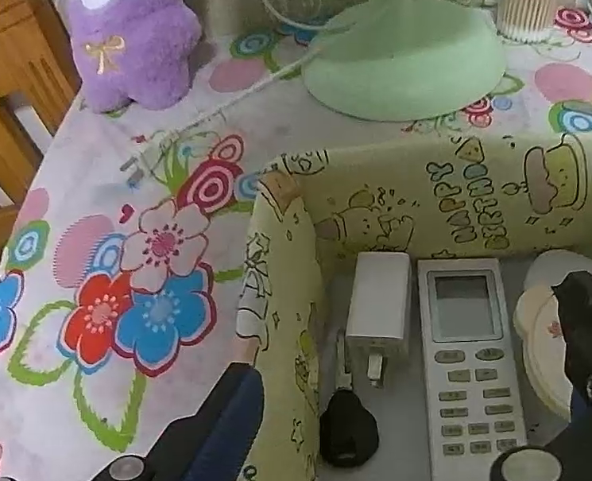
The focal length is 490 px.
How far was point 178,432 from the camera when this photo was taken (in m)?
0.090

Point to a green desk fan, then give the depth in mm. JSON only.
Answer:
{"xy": [400, 67], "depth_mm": 356}

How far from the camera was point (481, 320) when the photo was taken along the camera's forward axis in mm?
220

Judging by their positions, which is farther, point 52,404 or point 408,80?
point 408,80

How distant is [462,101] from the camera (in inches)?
13.50

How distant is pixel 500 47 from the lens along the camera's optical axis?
0.367m

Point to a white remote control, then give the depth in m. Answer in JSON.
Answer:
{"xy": [468, 370], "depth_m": 0.207}

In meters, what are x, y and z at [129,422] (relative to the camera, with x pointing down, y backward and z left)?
(0.104, -0.263, 0.103)

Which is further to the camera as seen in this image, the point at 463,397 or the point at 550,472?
the point at 463,397

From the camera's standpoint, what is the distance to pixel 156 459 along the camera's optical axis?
0.272ft

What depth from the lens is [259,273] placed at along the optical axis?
0.598ft

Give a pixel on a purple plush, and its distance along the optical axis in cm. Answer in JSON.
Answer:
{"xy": [126, 4], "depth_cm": 35.9}

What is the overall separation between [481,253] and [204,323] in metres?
0.165

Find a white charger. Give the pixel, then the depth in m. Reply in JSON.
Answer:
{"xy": [378, 302], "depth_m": 0.219}

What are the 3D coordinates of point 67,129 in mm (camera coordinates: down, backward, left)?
(-109, -456, 241)

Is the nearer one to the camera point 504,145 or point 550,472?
point 550,472

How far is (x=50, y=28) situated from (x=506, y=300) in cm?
51.1

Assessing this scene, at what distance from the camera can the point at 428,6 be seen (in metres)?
0.398

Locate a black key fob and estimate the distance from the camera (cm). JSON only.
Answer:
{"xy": [349, 429], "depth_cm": 22.1}

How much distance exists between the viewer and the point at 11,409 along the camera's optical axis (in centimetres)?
28.6

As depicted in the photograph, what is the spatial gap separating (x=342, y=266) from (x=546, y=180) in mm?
115

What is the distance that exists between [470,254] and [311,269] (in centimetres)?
8.3
